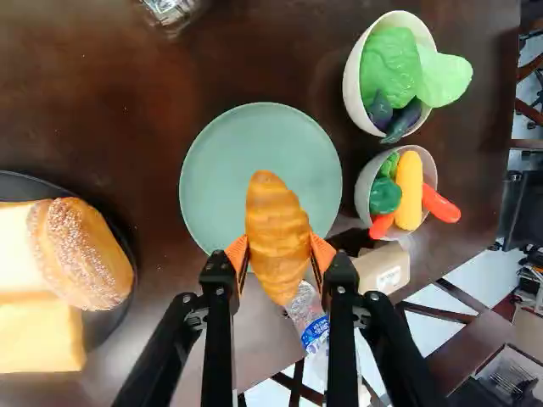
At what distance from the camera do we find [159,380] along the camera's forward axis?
8.6 cm

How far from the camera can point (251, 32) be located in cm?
26.2

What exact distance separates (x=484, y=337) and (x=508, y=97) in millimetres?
648

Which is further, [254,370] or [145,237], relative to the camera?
[254,370]

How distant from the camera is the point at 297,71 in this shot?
296 millimetres

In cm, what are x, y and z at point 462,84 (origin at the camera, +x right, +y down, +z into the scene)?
(24.5, -16.9, 26.4)

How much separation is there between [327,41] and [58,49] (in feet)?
1.087

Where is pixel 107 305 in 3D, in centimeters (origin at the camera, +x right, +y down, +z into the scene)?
(-19.0, 10.5, 22.1)

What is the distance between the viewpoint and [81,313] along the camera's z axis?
241 mm

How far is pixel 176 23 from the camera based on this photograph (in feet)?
0.756

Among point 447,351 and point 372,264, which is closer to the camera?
point 372,264

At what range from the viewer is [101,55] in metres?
0.213

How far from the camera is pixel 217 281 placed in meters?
0.125

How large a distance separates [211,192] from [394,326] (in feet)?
0.827

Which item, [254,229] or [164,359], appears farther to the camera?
[254,229]

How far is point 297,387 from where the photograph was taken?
0.593m

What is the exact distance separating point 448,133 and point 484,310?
1.828 feet
